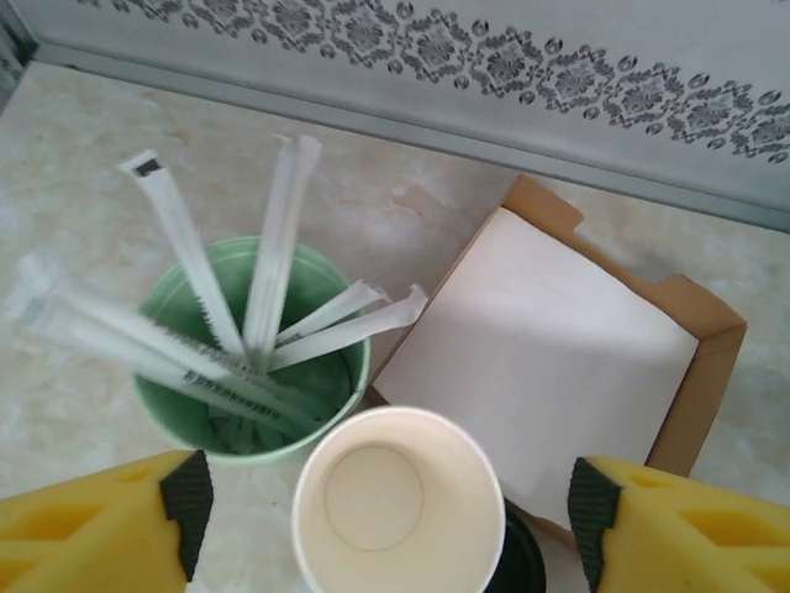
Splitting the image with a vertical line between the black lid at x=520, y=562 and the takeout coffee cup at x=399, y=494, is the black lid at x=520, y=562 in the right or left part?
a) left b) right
b
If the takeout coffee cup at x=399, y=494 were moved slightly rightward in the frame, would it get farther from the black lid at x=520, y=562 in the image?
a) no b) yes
a
